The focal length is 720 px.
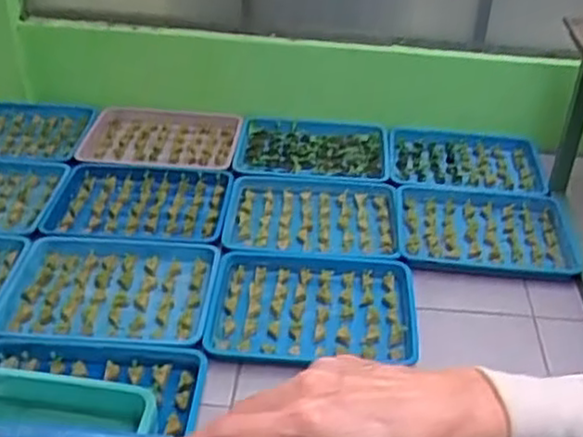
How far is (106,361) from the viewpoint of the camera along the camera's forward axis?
1.323m

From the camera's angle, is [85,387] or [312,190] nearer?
[85,387]

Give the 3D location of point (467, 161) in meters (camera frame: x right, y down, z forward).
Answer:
(0.479, -0.155, 1.940)

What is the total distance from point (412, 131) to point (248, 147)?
0.452 meters

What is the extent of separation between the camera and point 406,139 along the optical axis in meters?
1.962

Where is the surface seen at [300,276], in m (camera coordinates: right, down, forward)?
(0.020, 0.123, 1.525)

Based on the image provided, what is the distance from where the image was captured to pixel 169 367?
4.320ft

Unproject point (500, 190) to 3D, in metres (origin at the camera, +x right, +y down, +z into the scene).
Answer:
(0.532, -0.072, 1.817)

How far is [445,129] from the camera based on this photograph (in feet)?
6.567

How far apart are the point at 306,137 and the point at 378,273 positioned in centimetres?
59.5

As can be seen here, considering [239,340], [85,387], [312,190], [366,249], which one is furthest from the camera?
[312,190]

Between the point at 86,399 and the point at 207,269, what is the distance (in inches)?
25.76

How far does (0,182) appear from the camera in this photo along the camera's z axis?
71.90 inches

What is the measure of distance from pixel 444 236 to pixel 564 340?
14.36 inches

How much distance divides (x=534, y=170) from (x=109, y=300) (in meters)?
1.122

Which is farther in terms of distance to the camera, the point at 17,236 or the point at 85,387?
the point at 17,236

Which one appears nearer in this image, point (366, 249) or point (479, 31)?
point (366, 249)

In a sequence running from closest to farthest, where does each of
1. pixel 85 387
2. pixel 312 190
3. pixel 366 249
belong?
pixel 85 387 < pixel 366 249 < pixel 312 190

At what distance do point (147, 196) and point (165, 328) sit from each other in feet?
1.511

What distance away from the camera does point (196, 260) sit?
1579mm

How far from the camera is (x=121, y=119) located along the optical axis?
6.776ft

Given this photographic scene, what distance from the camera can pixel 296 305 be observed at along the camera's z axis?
146.7cm

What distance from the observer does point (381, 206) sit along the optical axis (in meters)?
1.741
